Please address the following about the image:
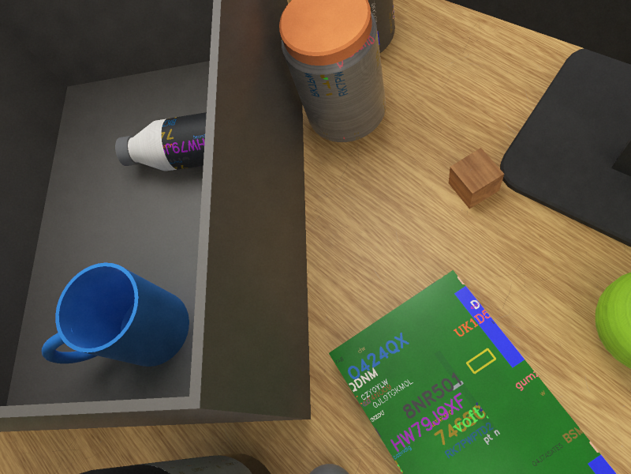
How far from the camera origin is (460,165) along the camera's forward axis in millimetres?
427

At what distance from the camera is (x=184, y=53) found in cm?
55.9

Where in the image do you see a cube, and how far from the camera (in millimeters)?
[475,178], 420 millimeters

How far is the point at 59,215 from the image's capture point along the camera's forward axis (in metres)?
0.535

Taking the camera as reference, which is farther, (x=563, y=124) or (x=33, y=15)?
(x=33, y=15)

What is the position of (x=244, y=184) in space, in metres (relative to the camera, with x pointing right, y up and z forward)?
(-0.043, 0.032, 0.299)

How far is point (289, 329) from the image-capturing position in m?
0.368

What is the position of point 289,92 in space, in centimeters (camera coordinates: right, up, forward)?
(-2.5, 13.6, 46.2)

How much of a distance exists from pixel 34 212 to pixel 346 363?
0.377 metres

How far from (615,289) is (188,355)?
35.0cm

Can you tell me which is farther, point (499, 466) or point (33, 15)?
point (33, 15)

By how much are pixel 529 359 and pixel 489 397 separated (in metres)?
0.053

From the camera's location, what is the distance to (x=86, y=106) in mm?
586

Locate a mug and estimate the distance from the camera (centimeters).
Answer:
(107, 313), 44.6 centimeters

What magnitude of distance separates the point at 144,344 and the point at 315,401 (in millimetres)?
148

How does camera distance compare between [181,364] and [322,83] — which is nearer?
[322,83]

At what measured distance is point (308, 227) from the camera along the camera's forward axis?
1.546ft

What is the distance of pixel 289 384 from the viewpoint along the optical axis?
1.161ft

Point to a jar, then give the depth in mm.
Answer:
(335, 65), 394 mm

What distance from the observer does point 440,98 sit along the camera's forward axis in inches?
19.40
